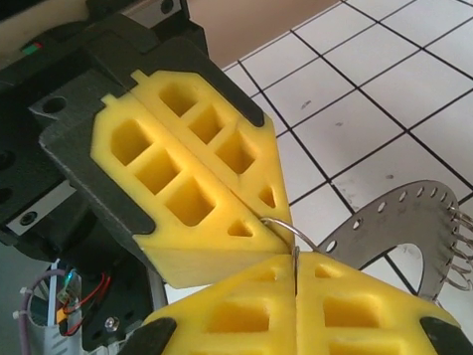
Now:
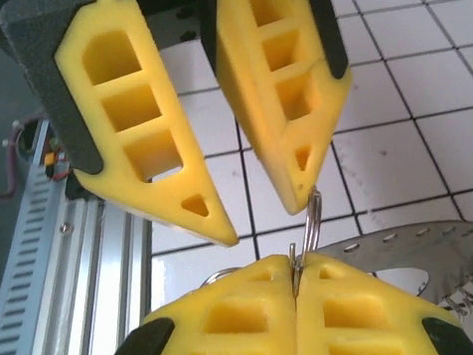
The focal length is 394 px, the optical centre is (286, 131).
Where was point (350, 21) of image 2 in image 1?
[313, 66]
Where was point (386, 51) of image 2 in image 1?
[356, 79]
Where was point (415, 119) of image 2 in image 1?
[410, 131]
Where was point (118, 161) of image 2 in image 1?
moved
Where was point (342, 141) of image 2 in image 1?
[344, 182]
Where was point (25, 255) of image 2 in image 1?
out of view
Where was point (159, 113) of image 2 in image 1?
moved
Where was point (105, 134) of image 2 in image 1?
moved
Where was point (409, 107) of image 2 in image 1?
[399, 122]
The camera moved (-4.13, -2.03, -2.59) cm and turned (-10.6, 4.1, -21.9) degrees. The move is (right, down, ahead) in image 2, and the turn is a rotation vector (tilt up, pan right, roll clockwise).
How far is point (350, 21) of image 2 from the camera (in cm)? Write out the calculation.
Match in image 1: (313, 66)
Lens distortion: small
With the camera's turn undone = (313, 66) rotated by (10.6, -4.1, 21.9) degrees = (323, 0)
Parallax in x = 323 - 350 = -27 px
Pixels from centre = 323 - 286 = 37 px
Depth = (focal length * move right - pixels from centre * move ahead) / parallax = (394 * (-4.13) - 37 * (-2.59)) / (-27) = (-1627.22 - (-95.83)) / (-27) = -1531.39 / (-27) = 56.7 cm
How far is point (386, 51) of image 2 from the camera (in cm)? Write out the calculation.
Match in image 1: (356, 79)
Lens distortion: small
With the camera's turn undone = (356, 79) rotated by (10.6, -4.1, 21.9) degrees = (358, 31)
Parallax in x = 358 - 386 = -28 px
Pixels from centre = 358 - 286 = 72 px
Depth = (focal length * move right - pixels from centre * move ahead) / parallax = (394 * (-4.13) - 72 * (-2.59)) / (-28) = (-1627.22 - (-186.48)) / (-28) = -1440.74 / (-28) = 51.5 cm
